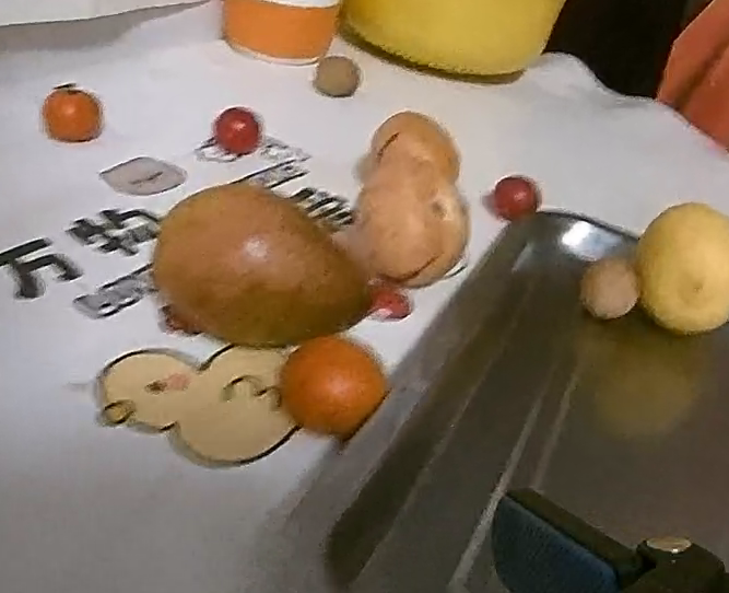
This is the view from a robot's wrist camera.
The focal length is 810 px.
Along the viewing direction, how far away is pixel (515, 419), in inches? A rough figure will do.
11
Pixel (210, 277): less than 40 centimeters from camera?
yes
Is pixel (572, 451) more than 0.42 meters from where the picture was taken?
no
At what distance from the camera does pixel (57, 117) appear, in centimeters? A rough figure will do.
37
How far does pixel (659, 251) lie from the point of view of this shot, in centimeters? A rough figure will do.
34
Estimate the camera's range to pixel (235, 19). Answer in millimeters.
543
